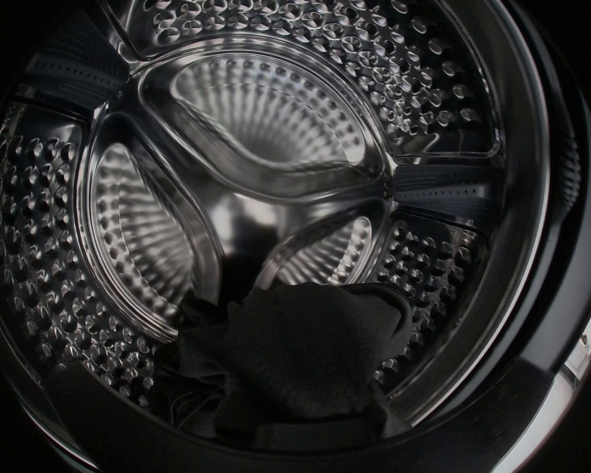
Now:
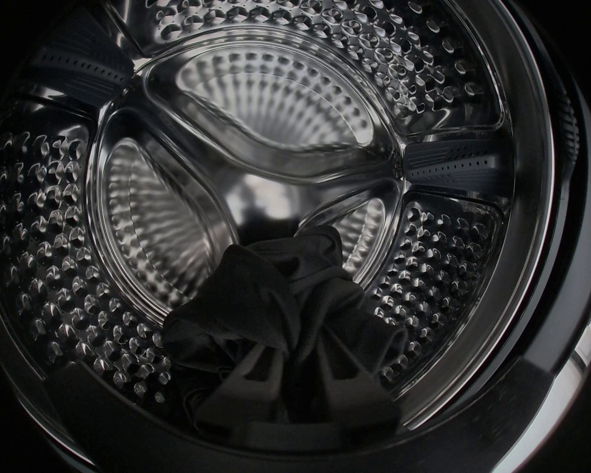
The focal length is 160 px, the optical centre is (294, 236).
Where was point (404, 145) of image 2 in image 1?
[394, 165]
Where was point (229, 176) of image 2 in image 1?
[215, 192]
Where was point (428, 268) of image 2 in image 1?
[410, 288]
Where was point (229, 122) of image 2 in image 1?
[218, 136]
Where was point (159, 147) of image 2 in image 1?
[147, 154]
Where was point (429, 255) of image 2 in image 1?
[413, 274]
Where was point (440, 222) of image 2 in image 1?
[425, 243]
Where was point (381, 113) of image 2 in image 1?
[375, 132]
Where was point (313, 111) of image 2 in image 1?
[307, 123]
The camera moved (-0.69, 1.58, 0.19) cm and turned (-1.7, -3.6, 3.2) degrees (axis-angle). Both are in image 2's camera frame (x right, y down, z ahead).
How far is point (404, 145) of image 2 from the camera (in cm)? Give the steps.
Match in image 1: (394, 165)
Lens distortion: too large to triangulate
Depth by eye ≈ 21.5 cm
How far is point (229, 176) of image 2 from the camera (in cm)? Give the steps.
Match in image 1: (215, 192)
Lens distortion: too large to triangulate
Depth by eye ≈ 14.7 cm
